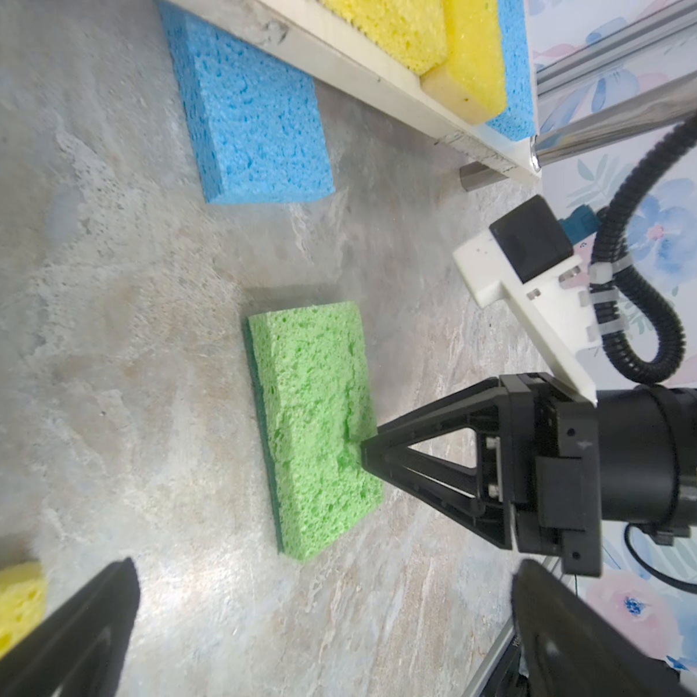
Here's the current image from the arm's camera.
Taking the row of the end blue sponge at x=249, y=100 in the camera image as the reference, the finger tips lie below it.
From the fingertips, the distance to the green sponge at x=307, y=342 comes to 4.6 inches.
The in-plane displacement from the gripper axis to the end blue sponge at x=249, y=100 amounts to 1.2 inches left and 4.2 inches up.
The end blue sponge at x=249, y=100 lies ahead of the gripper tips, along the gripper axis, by 5.9 inches.
